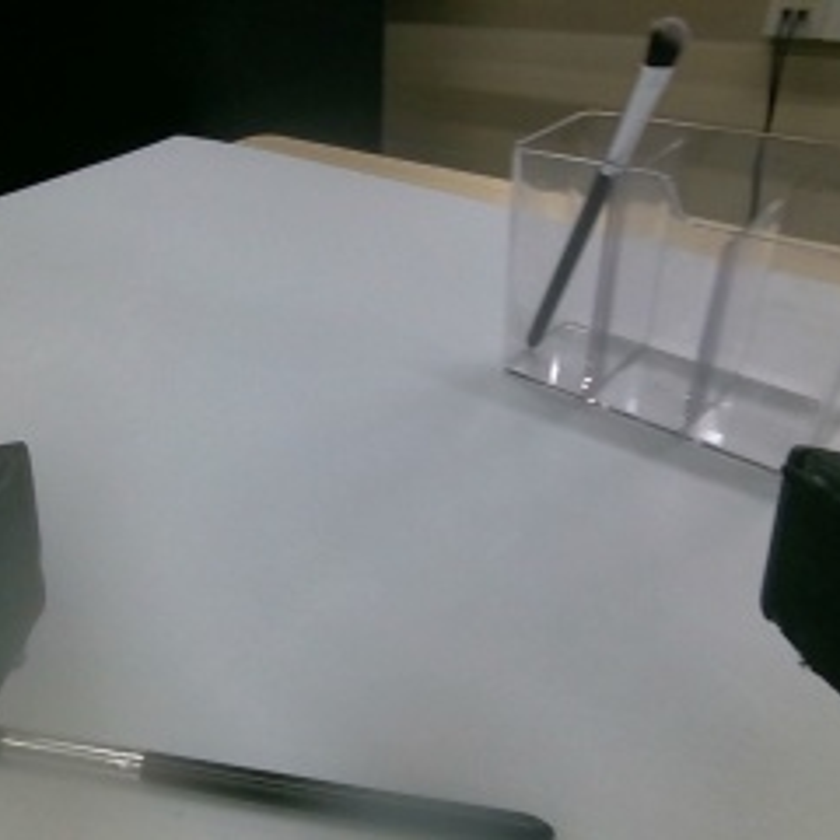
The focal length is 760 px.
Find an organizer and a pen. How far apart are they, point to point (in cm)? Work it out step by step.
Organizer: pixel (705, 337), depth ≈ 26.8 cm
Pen: pixel (253, 785), depth ≈ 19.2 cm
Gap in the image plane ≈ 19.4 cm
Depth gap = 26.8 - 19.2 = 7.6 cm
Total distance = sqrt(gap in the image plane^2 + depth gap^2) = sqrt(19.4^2 + 7.6^2) = 20.8 cm
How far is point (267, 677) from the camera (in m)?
0.222
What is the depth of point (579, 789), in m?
0.187
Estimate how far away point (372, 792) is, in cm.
18.9
